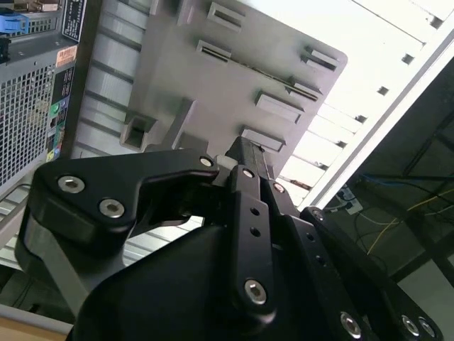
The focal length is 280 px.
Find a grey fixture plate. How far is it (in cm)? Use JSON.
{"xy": [174, 72], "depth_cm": 32.3}
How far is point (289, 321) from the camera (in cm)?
7.0
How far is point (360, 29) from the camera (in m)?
0.298
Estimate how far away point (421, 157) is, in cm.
121.9
